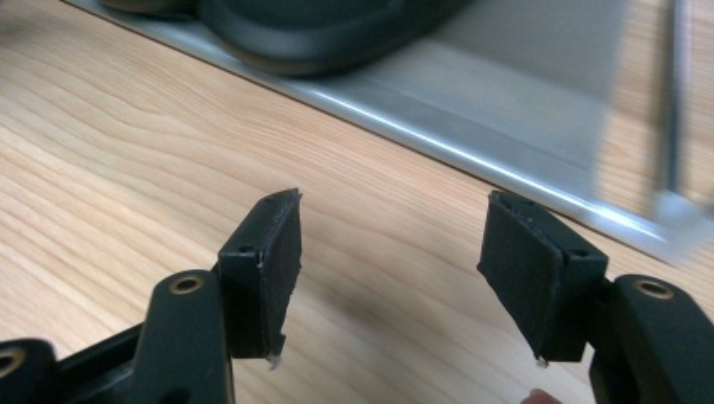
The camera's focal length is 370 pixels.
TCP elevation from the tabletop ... 2.7 cm
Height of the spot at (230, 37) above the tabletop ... 2.5 cm
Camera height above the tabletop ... 12.5 cm
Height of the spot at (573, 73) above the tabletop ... 0.0 cm
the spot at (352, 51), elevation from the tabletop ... 2.5 cm
